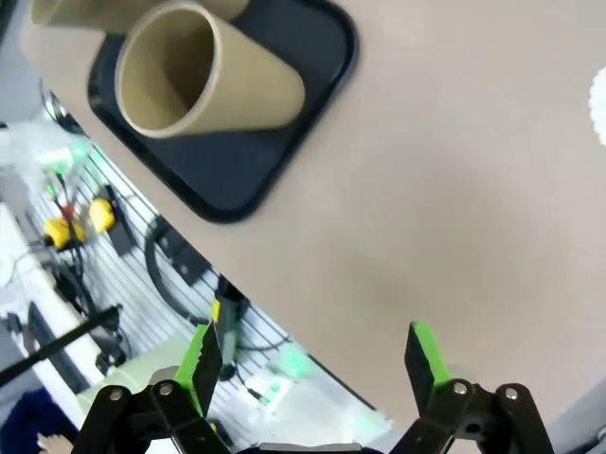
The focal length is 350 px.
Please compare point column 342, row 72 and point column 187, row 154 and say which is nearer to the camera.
Point column 342, row 72.
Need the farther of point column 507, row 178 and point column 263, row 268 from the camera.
Point column 263, row 268.
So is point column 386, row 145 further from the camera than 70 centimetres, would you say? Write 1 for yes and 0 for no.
0
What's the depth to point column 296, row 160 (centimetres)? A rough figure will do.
33 centimetres.
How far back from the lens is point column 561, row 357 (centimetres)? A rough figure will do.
25 centimetres.
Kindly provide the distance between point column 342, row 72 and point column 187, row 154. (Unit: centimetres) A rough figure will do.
21 centimetres.
